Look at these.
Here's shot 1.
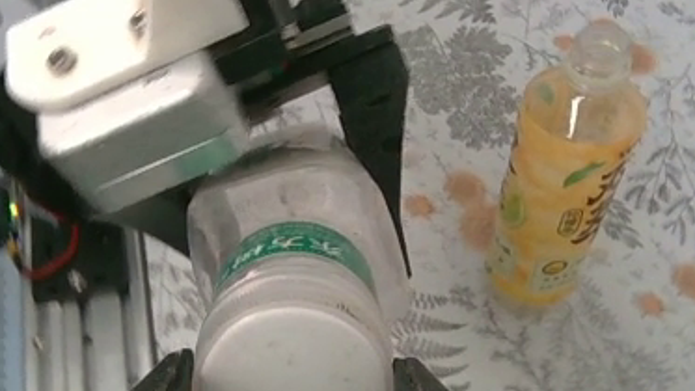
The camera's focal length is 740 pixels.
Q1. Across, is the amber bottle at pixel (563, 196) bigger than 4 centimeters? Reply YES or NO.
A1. YES.

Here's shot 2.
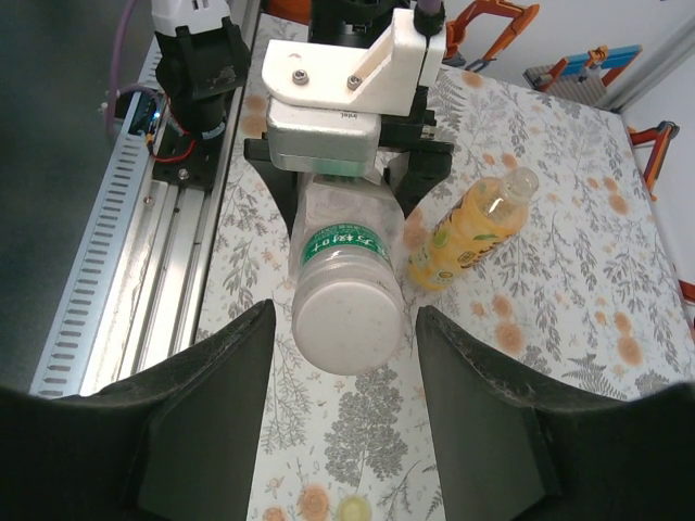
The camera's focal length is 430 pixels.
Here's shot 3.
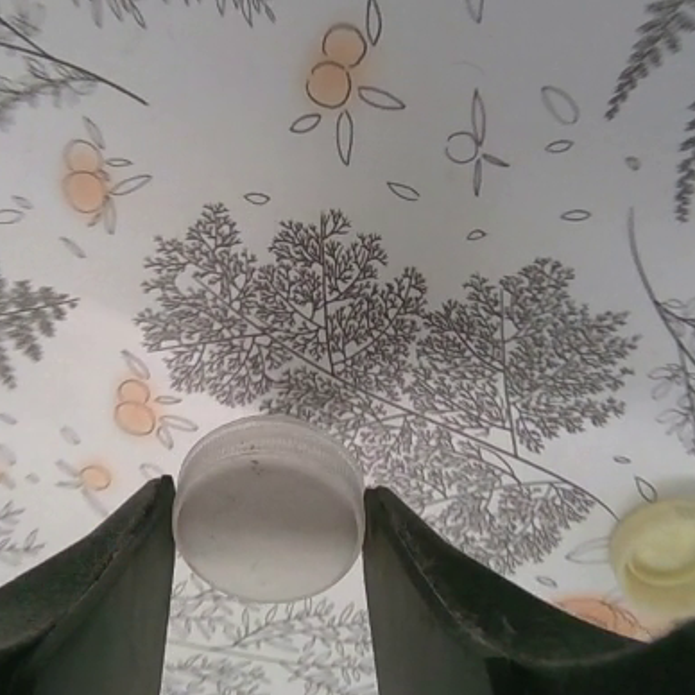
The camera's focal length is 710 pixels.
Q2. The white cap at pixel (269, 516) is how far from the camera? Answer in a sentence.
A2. From the viewpoint of this photo, the white cap at pixel (269, 516) is 13.6 centimeters away.

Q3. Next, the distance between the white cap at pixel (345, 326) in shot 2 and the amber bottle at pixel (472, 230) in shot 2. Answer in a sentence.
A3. The distance separating the white cap at pixel (345, 326) in shot 2 and the amber bottle at pixel (472, 230) in shot 2 is roughly 29.4 centimeters.

